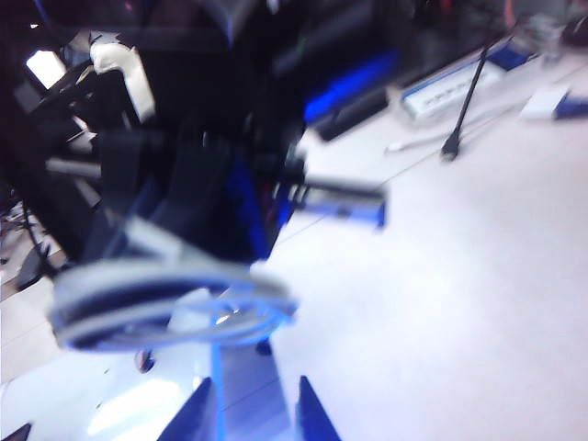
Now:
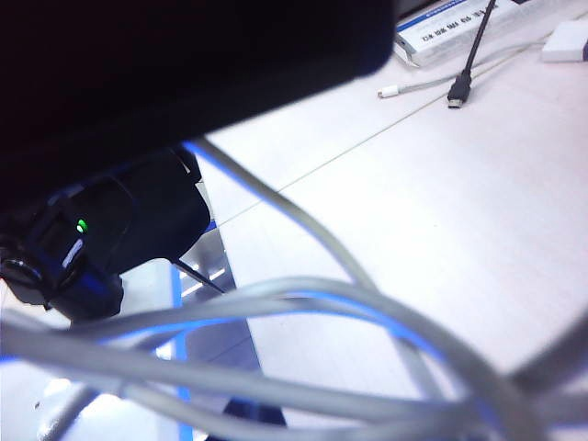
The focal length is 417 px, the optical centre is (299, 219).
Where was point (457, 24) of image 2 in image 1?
[454, 89]
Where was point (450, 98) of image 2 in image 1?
[444, 152]
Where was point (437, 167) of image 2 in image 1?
[430, 210]
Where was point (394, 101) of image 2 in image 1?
[398, 155]
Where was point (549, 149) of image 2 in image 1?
[521, 194]
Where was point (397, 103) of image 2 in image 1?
[401, 157]
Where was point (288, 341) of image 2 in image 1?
[301, 352]
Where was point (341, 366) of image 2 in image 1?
[343, 370]
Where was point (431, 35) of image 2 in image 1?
[432, 99]
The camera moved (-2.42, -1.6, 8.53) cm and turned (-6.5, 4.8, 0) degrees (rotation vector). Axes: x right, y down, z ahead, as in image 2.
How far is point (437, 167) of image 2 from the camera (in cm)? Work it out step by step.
Same point in image 1: (430, 210)
Lens distortion: small
With the camera's turn undone = (430, 210) rotated by (6.5, -4.8, 0) degrees = (393, 163)
Shift in x = 393 - 437 = -44 px
Pixels from centre = 393 - 299 = 94 px
Depth = (focal length * move right - pixels from centre * move ahead) / shift = (417 * (-2.42) - 94 * 8.53) / (-44) = (-1009.14 - 801.82) / (-44) = -1810.96 / (-44) = 41.2 cm
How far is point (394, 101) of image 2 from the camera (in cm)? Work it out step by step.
Same point in image 1: (398, 155)
Lens distortion: small
With the camera's turn undone = (398, 155) rotated by (6.5, -4.8, 0) degrees = (364, 107)
Shift in x = 364 - 394 = -30 px
Pixels from centre = 364 - 299 = 65 px
Depth = (focal length * move right - pixels from centre * move ahead) / shift = (417 * (-2.42) - 65 * 8.53) / (-30) = (-1009.14 - 554.45) / (-30) = -1563.59 / (-30) = 52.1 cm
